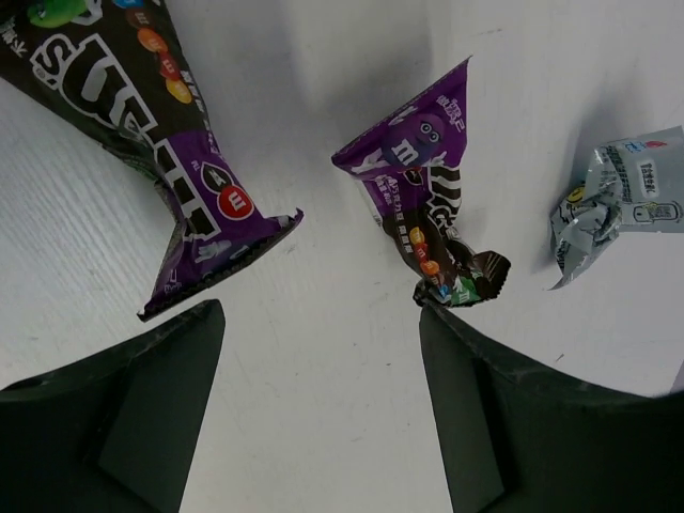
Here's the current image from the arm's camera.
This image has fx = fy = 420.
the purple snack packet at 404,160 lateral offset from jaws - 0.03 meters right
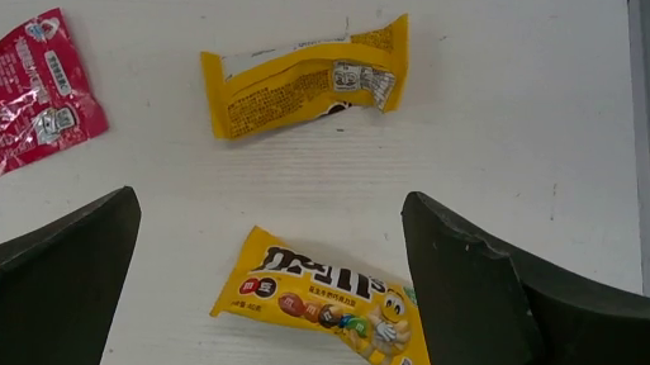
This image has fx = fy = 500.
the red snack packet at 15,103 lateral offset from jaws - 0.17 meters left
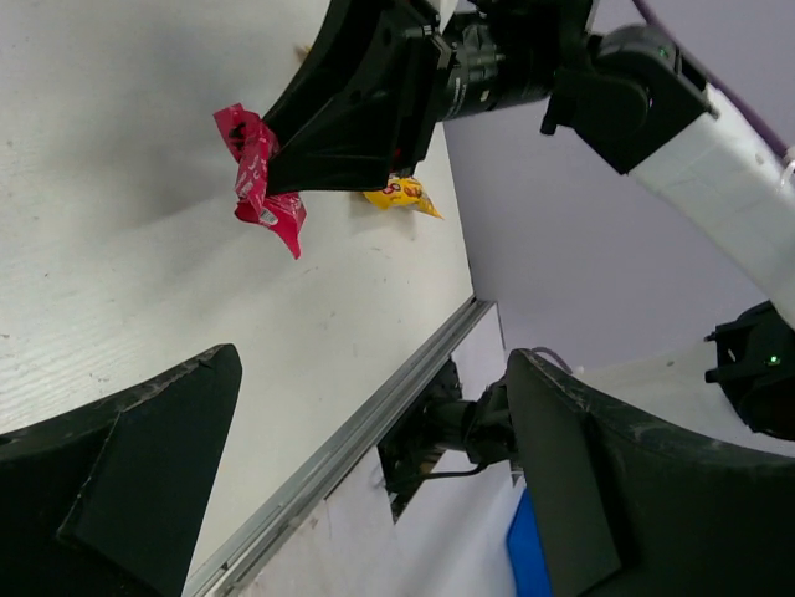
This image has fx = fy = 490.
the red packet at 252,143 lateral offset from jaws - 0.07 meters left
